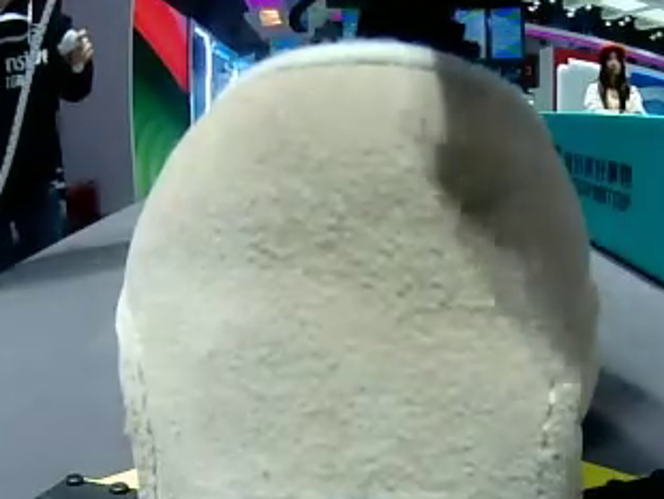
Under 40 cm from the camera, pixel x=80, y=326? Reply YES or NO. YES
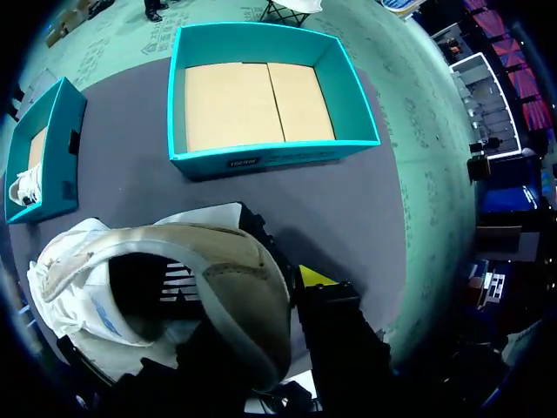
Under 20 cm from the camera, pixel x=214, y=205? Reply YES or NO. NO
